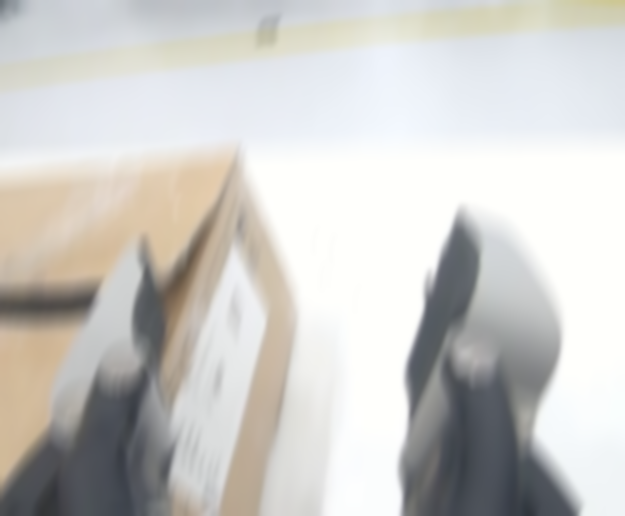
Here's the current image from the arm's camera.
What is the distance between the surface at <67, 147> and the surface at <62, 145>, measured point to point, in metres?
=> Roughly 0.04m
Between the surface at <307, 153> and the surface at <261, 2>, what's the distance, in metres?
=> Roughly 2.60m
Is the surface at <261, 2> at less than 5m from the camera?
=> Yes
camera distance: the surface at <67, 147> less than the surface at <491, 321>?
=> No
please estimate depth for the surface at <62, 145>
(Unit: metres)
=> Roughly 2.02m
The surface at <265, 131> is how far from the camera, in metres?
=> Roughly 1.76m
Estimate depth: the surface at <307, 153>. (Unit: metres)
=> Roughly 0.55m
